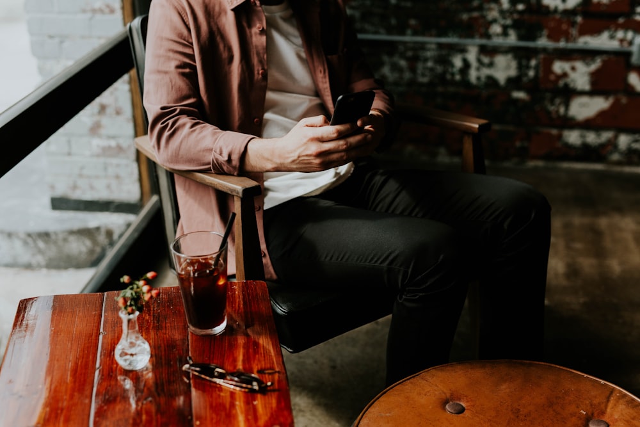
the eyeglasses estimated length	0.13 meters.
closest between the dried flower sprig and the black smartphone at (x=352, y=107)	The dried flower sprig.
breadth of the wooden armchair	0.54 meters.
